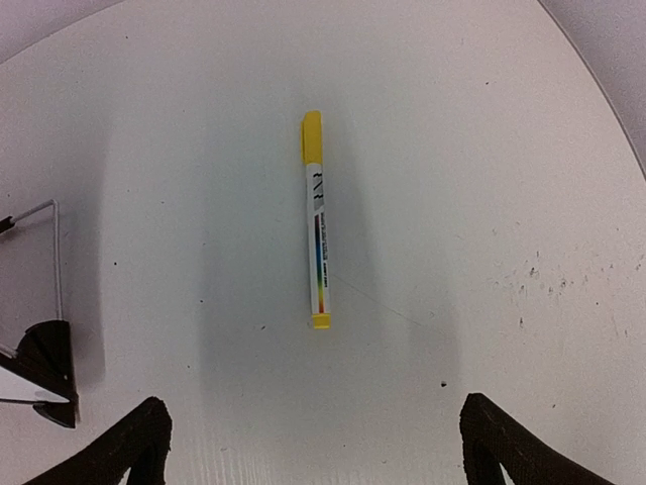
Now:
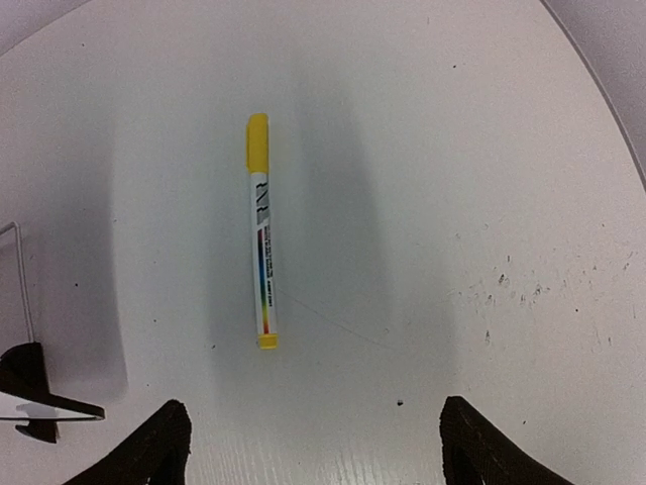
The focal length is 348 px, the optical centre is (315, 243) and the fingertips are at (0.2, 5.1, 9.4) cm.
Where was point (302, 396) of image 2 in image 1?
[350, 376]
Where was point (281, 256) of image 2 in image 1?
[333, 242]
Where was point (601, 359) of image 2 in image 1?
[618, 349]
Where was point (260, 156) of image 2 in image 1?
[316, 148]
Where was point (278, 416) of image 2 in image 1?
[325, 397]
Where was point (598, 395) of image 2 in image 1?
[617, 383]
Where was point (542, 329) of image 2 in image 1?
[568, 319]
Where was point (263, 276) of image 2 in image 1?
[320, 259]
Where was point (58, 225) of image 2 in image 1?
[96, 205]
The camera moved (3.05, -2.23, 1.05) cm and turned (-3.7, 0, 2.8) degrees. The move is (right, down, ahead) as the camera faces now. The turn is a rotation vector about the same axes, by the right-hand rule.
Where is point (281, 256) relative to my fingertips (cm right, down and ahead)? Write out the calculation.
In image 1: (333, 242)
Lens distortion: small
Corrected for the turn = (333, 242) rotated by (3.7, 0, -2.8) degrees = (332, 219)
Disparity in x = 332 - 281 = 51 px
Pixels from centre = 332 - 315 = 17 px
Depth = (focal length * move right - pixels from centre * move ahead) / disparity = (348 * 3.05 - 17 * 1.05) / 51 = (1061.4 - 17.85) / 51 = 1043.55 / 51 = 20.5 cm
Right of the camera = (x - centre x) * depth / focal length = (281 - 315) * 20.5 / 348 = -2.0 cm
Down from the camera = (y - centre y) * depth / focal length = (256 - 243) * 20.5 / 348 = 0.8 cm
Offset = (right, down, depth) - fingertips = (-2.0, 0.8, 20.5) - (0.2, 5.1, 9.4) = (-2.2, -4.3, 11.1) cm
If I closed now, would that point be between the fingertips? no
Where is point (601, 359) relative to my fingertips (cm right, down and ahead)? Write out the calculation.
In image 1: (618, 349)
Lens distortion: significant, but it mostly cancels in the depth
Corrected for the turn = (618, 349) rotated by (3.7, 0, -2.8) degrees = (617, 310)
Disparity in y = 310 - 359 = -49 px
Pixels from centre = 310 - 243 = 67 px
Depth = (focal length * move down - pixels from centre * move ahead) / disparity = (348 * (-2.23) - 67 * 1.05) / (-49) = (-776.04 - 70.35) / (-49) = -846.39 / (-49) = 17.3 cm
Right of the camera ~ 19.6 cm
Down from the camera ~ 7.9 cm
Offset = (right, down, depth) - fingertips = (19.6, 7.9, 17.3) - (0.2, 5.1, 9.4) = (19.4, 2.8, 7.9) cm
If I closed now, would that point be between the fingertips? no
